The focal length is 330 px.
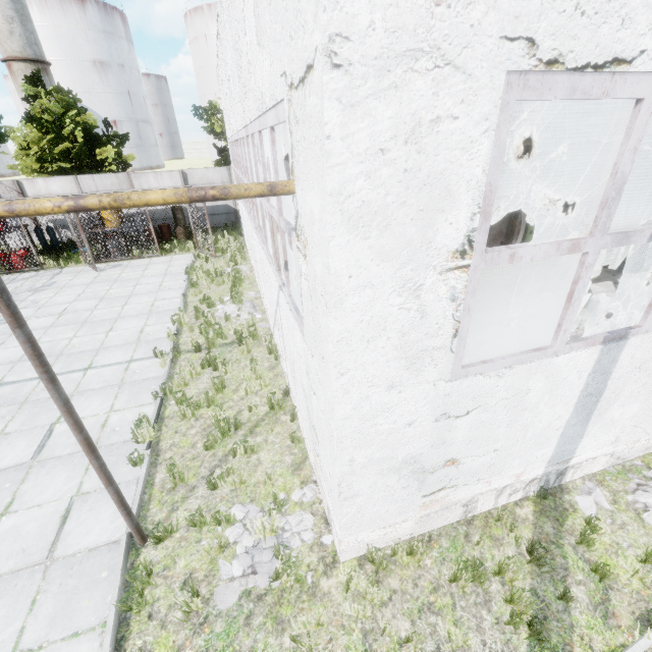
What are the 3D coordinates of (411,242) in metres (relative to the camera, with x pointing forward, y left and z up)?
(2.42, -0.63, 0.62)

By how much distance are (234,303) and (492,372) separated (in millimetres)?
9001

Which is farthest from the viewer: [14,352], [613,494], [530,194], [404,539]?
[530,194]

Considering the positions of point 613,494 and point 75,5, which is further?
point 75,5

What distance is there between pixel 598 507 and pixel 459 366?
385cm

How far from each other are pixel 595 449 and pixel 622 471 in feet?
3.19

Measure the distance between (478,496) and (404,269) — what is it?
3.81 m

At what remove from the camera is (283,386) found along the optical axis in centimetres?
750

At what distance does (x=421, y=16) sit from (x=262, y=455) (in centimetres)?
596

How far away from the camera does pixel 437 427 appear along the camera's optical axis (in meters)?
3.56

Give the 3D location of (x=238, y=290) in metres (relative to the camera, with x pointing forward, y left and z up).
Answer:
(11.94, 3.19, 1.29)

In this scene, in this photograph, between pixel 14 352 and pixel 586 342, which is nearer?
pixel 586 342

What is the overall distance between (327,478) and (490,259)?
3.17 m

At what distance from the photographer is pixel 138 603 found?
3.88 metres

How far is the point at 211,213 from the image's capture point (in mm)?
21906

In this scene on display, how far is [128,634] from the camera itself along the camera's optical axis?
377 centimetres

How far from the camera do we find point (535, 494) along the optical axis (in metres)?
5.02

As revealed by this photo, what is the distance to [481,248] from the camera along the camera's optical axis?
2.66 m

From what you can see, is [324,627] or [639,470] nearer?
[324,627]

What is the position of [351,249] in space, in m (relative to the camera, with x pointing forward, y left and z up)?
(2.31, -0.18, 0.54)

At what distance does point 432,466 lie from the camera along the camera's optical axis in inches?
153

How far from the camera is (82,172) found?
21.3 metres

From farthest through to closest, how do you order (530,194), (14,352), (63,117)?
(63,117) → (530,194) → (14,352)
